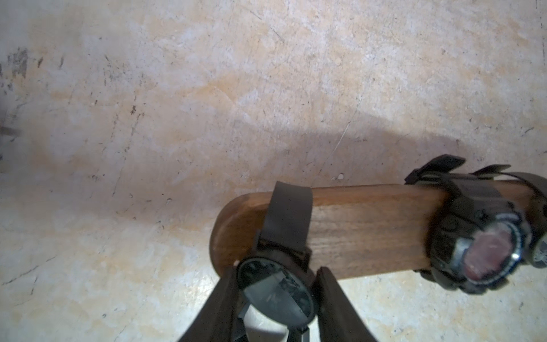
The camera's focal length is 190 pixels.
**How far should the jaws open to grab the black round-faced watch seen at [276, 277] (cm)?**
Looks like 2.9 centimetres.

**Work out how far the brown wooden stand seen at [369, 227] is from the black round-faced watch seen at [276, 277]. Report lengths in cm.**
They're about 6.2 centimetres apart.

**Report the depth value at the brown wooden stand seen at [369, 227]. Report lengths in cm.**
11.0 centimetres from the camera.

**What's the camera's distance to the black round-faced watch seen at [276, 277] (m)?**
The depth is 0.081 metres.

